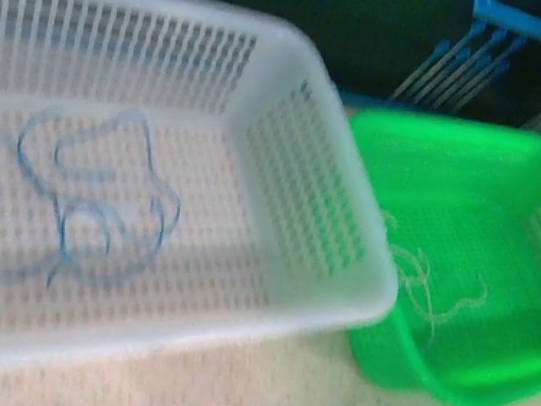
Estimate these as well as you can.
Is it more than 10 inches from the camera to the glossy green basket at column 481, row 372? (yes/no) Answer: Yes
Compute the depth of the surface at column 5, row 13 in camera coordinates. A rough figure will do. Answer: Around 15 inches.
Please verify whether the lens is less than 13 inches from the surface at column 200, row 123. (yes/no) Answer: No
